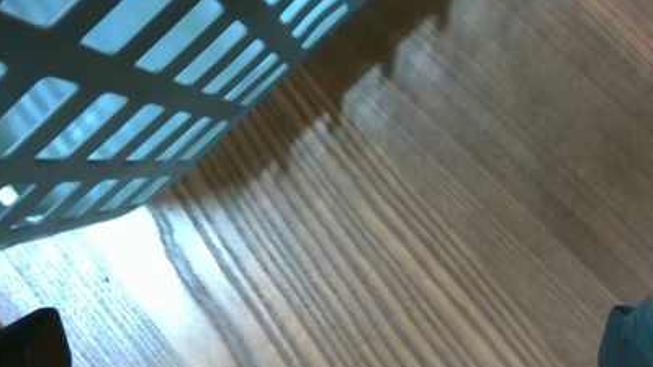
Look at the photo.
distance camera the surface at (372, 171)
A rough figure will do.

Maybe 27 cm.

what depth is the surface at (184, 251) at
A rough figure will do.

I'd say 29 cm.

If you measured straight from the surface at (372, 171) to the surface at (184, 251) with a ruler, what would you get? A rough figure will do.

They're about 11 cm apart.

